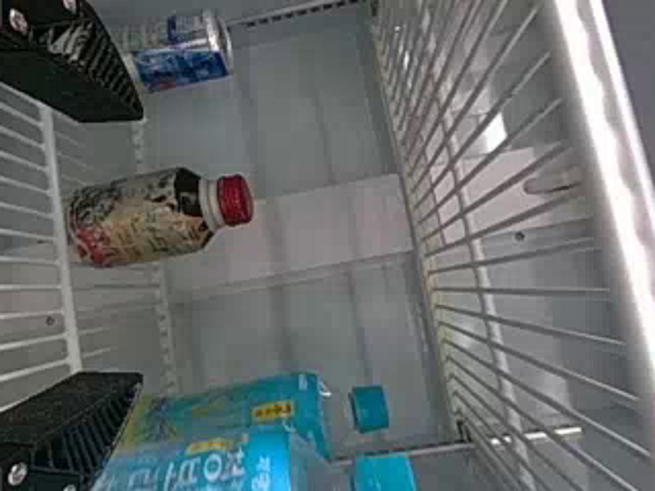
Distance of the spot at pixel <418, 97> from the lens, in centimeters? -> The camera is 35.4 centimeters from the spot at pixel <418, 97>.
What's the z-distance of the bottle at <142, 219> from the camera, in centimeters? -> The camera is 30.9 centimeters from the bottle at <142, 219>.
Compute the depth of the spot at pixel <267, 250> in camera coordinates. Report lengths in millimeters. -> I'd estimate 473 millimeters.
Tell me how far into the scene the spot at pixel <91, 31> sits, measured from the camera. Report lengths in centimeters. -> Estimated at 13.3 centimeters.
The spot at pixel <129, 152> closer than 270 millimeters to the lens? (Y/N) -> N.
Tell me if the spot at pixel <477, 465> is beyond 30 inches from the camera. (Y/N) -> N.
